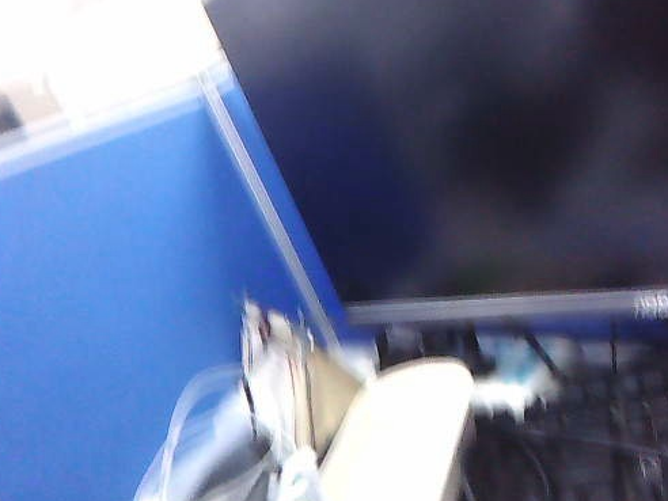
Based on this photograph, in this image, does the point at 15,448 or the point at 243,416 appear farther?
the point at 243,416

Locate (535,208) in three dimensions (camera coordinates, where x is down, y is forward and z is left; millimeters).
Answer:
(-31, 455, -149)

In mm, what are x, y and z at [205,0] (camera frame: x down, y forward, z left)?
(-231, 567, 119)

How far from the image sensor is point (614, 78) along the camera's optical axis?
379mm

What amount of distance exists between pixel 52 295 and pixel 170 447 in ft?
0.754

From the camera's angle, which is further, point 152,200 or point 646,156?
point 152,200

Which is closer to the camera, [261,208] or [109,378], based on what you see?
[109,378]

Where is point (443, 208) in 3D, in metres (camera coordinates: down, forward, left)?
(-0.035, 0.509, -0.090)

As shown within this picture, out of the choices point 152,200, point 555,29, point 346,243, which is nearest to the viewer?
point 555,29

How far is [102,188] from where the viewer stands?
2.363 feet

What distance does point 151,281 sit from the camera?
753 millimetres

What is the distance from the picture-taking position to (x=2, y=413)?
2.065 feet

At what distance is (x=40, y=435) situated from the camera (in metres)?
0.653

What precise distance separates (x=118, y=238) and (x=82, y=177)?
8.1 centimetres

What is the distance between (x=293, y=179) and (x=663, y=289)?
339mm

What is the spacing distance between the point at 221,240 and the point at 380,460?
415 millimetres

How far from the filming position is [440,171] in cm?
49.3

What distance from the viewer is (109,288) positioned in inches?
28.17

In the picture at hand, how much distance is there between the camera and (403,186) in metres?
0.524

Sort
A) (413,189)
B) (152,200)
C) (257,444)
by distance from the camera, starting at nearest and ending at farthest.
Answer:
(413,189) < (257,444) < (152,200)

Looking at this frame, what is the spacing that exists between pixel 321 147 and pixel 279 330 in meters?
0.214

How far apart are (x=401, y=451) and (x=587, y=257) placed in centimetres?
21.0

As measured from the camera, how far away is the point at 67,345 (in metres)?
0.678
